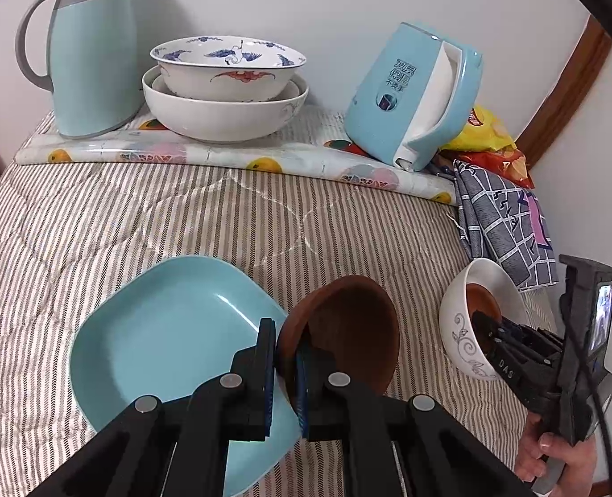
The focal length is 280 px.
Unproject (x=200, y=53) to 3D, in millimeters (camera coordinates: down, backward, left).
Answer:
(-270, -285, 136)

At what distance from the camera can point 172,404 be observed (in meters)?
0.064

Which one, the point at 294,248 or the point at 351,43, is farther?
the point at 351,43

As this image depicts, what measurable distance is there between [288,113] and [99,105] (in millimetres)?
231

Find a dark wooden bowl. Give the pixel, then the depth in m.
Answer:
[349,326], 0.126 m

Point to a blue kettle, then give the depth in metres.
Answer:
[411, 95], 0.279 metres

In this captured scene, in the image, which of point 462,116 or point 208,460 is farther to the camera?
point 462,116

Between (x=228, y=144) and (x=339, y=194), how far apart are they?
136 mm

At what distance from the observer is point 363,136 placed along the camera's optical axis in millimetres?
350

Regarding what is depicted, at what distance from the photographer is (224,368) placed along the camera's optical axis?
166 millimetres

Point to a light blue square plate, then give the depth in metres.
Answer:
(171,340), 0.163 metres

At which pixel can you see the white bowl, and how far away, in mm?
[461,326], 197 mm

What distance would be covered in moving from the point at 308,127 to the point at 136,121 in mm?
241

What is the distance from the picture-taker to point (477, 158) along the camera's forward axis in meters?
0.404

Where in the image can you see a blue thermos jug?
[95, 46]

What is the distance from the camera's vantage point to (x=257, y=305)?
178 millimetres

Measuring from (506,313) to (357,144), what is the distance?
29.3 centimetres

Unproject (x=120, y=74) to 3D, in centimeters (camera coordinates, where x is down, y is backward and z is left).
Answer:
(-21.3, -22.1, 21.4)

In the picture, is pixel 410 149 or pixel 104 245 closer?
pixel 104 245

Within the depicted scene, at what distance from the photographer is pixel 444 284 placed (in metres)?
0.287

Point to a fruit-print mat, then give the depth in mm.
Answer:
(242,157), 269 mm

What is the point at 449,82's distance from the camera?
23.5 cm

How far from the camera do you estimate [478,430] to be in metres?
0.199
